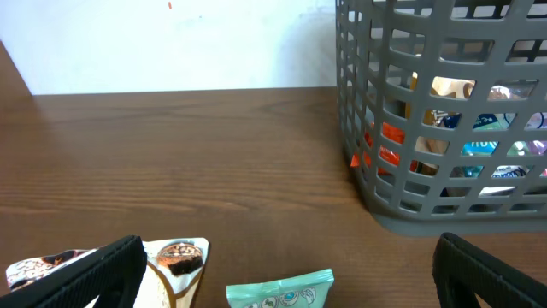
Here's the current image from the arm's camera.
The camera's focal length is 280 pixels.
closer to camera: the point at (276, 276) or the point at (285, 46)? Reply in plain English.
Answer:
That would be the point at (276, 276).
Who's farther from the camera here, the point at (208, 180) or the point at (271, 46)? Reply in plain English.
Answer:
It would be the point at (271, 46).
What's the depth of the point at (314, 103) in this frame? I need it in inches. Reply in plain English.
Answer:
21 inches.
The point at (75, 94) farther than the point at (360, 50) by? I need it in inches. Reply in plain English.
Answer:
It's 14 inches farther away.
